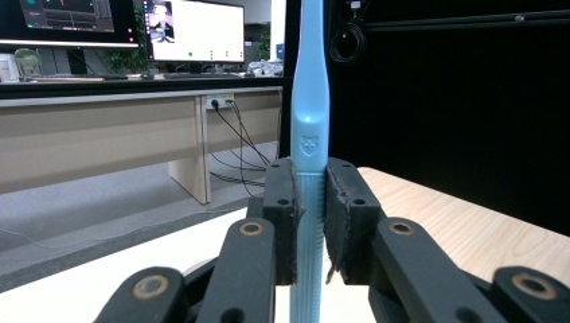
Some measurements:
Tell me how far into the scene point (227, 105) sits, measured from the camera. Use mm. approximately 1581 mm
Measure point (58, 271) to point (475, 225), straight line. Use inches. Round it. approximately 56 in
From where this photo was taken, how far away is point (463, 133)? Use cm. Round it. approximately 107 cm
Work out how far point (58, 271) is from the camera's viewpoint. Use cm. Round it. approximately 115 cm
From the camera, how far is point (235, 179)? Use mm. approximately 2023 mm
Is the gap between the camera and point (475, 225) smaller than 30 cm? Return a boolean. false
